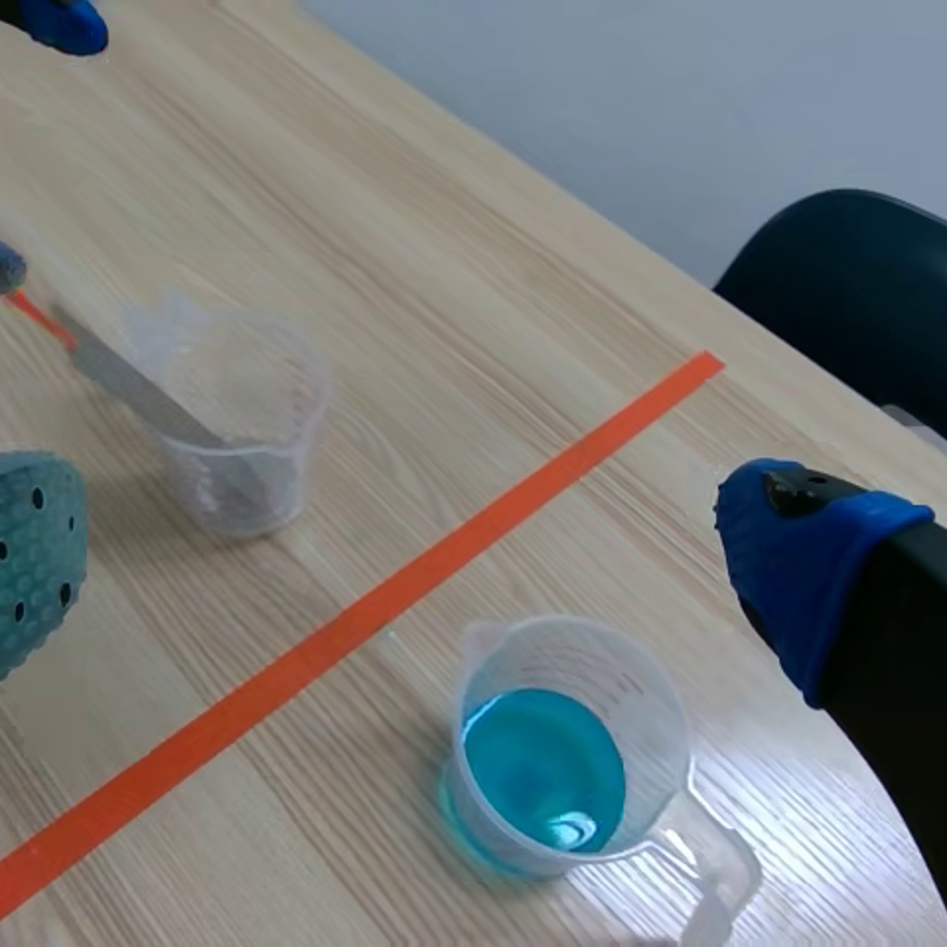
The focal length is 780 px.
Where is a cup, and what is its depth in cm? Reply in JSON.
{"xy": [569, 728], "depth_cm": 36.5}
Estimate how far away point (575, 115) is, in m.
0.986
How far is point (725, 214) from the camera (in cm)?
112.1
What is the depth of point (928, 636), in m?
0.077
